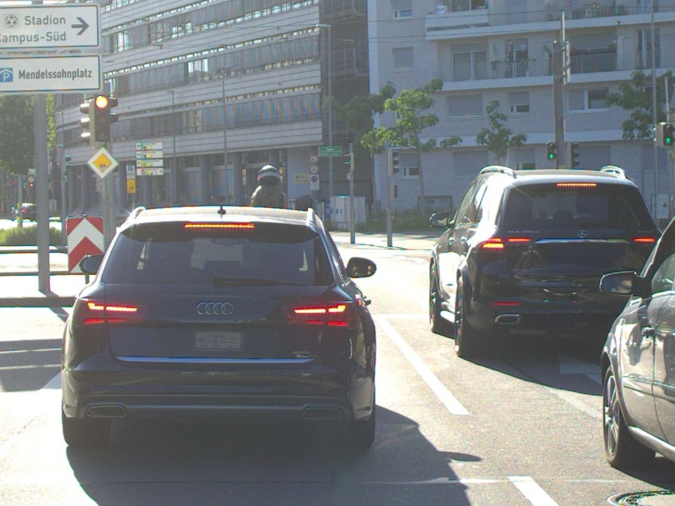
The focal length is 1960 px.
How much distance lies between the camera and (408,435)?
40.3ft

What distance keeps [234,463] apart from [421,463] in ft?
3.48

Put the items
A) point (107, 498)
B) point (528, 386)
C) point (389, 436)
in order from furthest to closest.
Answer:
point (528, 386), point (389, 436), point (107, 498)

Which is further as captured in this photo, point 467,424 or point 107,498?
point 467,424

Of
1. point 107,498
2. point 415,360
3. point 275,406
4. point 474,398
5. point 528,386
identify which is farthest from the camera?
point 415,360

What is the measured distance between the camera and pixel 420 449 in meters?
11.7

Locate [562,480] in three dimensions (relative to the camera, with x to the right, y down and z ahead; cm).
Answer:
(121, 121, 1057)

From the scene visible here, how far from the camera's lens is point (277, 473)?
10658 millimetres

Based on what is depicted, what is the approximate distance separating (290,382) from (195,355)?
0.53 metres

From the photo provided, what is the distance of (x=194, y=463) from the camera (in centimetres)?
1104

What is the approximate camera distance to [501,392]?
49.7ft

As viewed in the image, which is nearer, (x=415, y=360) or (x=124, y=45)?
(x=415, y=360)

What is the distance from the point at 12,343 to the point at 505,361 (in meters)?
5.26

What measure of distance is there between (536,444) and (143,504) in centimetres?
325

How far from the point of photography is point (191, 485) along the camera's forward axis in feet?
33.7

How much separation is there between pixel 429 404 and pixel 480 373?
2.44m

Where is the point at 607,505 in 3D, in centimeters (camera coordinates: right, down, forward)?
(132, 123, 962)

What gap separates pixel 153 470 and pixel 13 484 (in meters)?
0.94

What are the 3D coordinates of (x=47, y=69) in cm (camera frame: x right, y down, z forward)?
(-413, -259, 2778)

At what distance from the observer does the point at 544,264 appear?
1742 centimetres

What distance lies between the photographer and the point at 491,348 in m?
18.1

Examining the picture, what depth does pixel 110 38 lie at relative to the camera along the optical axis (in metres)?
27.8

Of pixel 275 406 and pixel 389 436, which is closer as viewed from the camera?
pixel 275 406
